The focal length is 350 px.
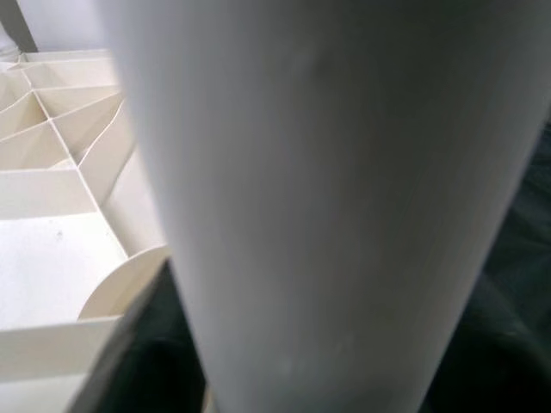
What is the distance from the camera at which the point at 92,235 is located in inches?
8.71

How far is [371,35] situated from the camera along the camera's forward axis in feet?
0.13

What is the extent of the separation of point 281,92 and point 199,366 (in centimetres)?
5.0

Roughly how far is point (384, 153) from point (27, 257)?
0.23 meters

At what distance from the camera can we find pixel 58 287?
188 millimetres

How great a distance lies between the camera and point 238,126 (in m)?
0.05

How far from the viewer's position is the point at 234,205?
5.3 cm

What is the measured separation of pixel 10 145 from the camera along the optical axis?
0.29m

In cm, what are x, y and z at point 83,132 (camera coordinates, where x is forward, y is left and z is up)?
(31.8, 17.6, 6.3)

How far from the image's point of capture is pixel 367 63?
42 millimetres

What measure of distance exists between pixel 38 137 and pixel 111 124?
0.203ft

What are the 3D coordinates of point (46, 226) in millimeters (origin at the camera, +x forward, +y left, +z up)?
(228, 151, -16)

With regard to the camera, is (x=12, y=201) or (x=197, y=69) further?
(x=12, y=201)

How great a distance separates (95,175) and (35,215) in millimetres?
46

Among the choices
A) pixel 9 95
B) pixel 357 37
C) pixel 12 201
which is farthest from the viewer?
pixel 9 95

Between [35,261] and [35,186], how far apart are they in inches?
2.30

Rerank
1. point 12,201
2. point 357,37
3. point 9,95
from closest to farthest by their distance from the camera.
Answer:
point 357,37, point 12,201, point 9,95

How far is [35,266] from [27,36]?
17.03 inches

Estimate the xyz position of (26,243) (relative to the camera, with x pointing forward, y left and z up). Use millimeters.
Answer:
(218, 157, -26)

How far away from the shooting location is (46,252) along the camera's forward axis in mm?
211

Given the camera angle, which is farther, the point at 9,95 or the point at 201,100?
the point at 9,95

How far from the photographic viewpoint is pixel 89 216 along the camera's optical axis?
0.23 metres

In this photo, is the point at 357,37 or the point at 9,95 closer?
the point at 357,37
